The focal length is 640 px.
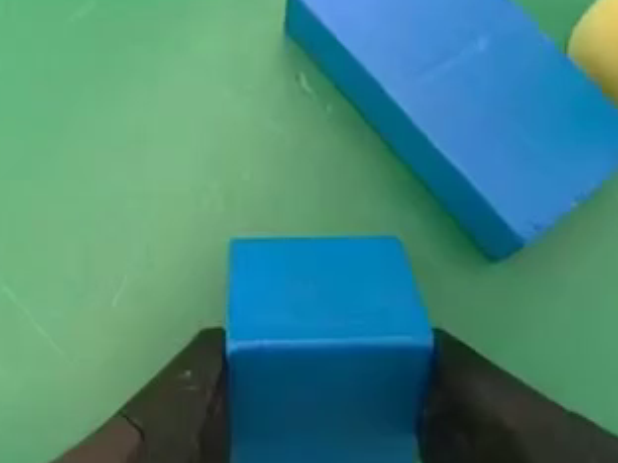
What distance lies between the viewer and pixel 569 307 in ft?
0.398

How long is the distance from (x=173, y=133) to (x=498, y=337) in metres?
0.070

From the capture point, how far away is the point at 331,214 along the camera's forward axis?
0.392ft

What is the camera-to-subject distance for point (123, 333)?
109 mm

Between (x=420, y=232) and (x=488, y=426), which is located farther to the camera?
(x=420, y=232)

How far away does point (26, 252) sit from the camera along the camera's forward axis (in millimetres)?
110

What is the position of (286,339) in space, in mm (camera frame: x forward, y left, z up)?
(95, 4, -16)

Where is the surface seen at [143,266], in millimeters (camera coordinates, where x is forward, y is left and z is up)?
(112, 29, -6)

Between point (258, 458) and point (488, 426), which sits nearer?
point (488, 426)

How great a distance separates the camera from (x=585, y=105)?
0.113 meters

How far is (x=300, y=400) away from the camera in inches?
3.96

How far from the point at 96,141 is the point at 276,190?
0.112 ft

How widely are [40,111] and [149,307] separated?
4.2 cm

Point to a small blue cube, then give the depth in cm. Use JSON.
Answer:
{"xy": [327, 351], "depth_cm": 9.6}

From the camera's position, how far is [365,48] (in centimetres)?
11.1

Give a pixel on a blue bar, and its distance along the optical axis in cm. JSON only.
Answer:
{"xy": [462, 84], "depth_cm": 11.1}

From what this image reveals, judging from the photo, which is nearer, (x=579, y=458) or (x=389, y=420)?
(x=579, y=458)

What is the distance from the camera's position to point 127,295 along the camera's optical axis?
110mm
